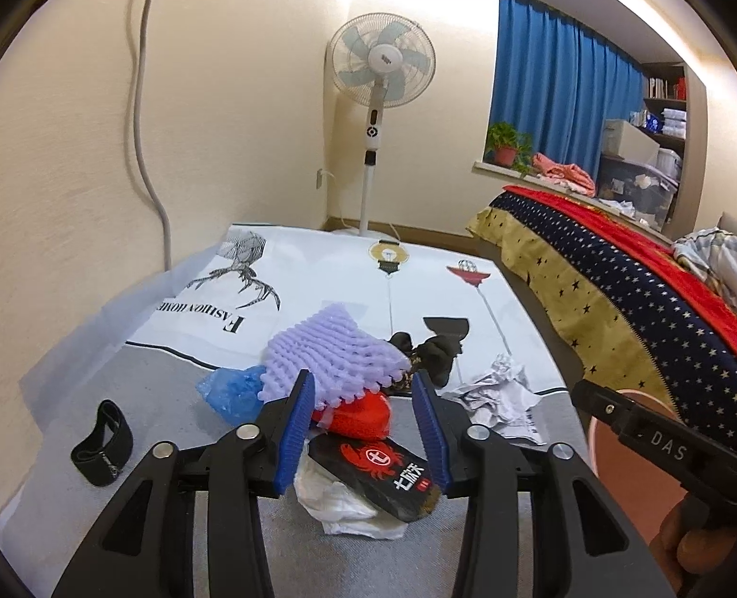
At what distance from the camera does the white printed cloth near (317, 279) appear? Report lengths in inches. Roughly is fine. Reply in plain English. Roughly 16 inches.
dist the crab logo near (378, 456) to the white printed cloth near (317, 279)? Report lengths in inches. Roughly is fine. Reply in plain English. About 11 inches apart.
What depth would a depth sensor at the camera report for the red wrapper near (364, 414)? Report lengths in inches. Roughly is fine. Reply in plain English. Estimated at 7 inches.
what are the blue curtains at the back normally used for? they're used to cover a window to block light or give privacy.
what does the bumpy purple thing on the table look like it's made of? soft foam netting
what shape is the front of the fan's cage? it's round, like a circle.
